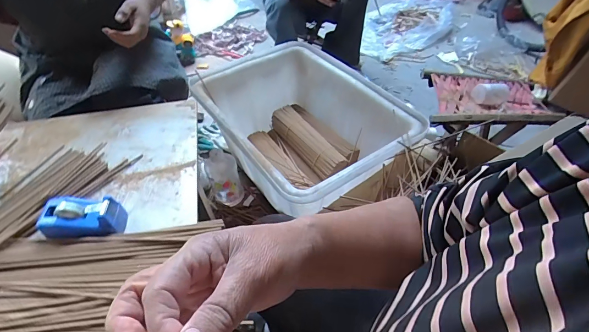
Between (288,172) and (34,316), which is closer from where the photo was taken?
(34,316)

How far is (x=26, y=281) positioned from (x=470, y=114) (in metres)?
0.920

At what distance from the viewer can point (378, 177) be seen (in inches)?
32.94

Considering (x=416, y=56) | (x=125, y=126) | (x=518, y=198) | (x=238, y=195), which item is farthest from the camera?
(x=416, y=56)

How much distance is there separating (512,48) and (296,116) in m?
1.244

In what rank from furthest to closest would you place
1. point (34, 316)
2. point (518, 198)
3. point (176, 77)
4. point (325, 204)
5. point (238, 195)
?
point (238, 195)
point (176, 77)
point (325, 204)
point (34, 316)
point (518, 198)

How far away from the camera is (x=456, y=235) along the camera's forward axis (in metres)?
0.280

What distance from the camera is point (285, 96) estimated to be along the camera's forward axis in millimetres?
1134

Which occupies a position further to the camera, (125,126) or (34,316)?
(125,126)

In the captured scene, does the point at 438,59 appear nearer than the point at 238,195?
No

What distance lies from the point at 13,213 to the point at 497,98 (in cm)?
103.8

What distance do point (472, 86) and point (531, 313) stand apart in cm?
91.5

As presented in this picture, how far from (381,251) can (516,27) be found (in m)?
1.913

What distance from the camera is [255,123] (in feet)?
3.970

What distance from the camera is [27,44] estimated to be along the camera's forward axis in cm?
86.6

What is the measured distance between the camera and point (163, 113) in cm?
69.2

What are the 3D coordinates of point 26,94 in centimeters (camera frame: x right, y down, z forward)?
(-64.5, -17.0, 80.4)

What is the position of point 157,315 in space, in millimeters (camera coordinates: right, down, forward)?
(-70, 76, 171)

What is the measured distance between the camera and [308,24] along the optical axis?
4.824 ft

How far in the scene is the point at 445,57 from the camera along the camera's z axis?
1584 millimetres

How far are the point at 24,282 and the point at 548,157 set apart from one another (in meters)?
0.578

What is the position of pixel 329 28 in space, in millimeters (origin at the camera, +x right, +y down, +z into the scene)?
(153, -605, 1482)

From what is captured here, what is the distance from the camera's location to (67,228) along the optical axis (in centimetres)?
46.5
